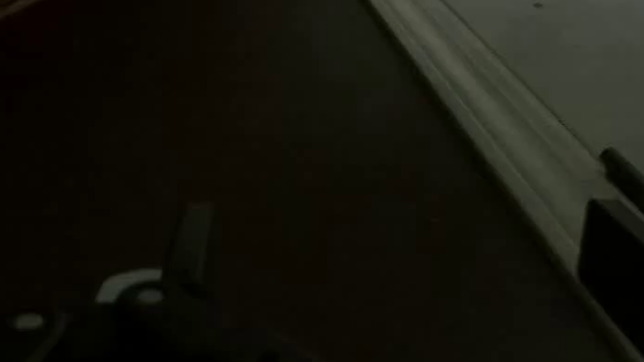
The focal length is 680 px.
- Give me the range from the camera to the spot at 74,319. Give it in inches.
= 4.6
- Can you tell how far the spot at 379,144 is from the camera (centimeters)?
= 52.4
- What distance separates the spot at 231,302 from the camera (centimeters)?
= 45.4
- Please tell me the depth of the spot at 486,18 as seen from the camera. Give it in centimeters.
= 59.1
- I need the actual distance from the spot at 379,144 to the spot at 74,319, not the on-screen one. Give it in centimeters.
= 42.0
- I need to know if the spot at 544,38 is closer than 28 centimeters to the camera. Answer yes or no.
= No
